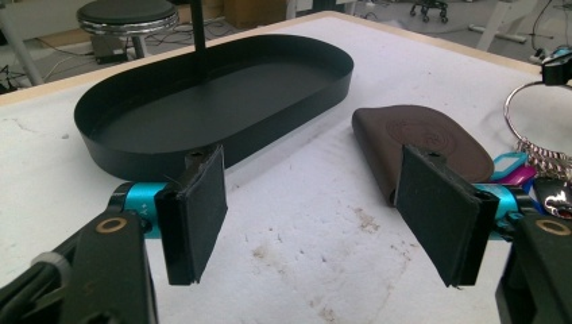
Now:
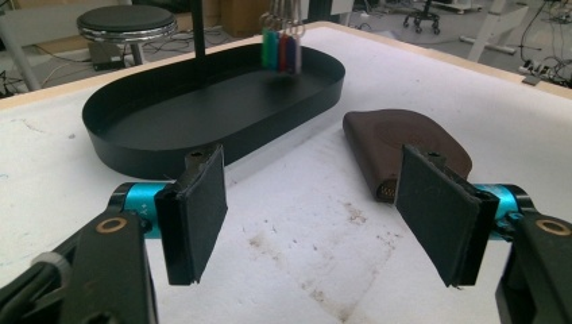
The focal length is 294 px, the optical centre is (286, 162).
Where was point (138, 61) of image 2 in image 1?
[140, 54]
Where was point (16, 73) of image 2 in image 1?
[19, 67]
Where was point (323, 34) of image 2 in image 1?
[328, 24]
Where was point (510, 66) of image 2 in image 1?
[521, 56]
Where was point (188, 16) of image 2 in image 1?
[187, 8]
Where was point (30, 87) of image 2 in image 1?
[32, 81]
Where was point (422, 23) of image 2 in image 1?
[430, 12]
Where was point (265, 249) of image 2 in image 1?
[269, 261]
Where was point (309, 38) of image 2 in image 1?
[315, 29]
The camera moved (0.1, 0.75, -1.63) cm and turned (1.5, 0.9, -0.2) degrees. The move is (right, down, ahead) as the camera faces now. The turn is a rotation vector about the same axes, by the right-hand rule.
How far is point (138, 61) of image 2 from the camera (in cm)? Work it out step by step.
Match in image 1: (140, 54)
Lens distortion: small
With the camera's turn undone = (140, 54) rotated by (-1.5, -0.9, 0.2) degrees = (136, 61)
Parallax in x = 136 - 138 = -2 px, too small to triangulate
Depth ≈ 112.6 cm
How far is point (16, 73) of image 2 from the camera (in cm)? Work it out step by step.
Match in image 1: (19, 67)
Lens distortion: small
With the camera's turn undone = (19, 67) rotated by (-1.5, -0.9, 0.2) degrees = (13, 73)
Parallax in x = 13 - 16 = -3 px, too small to triangulate
Depth ≈ 156.8 cm
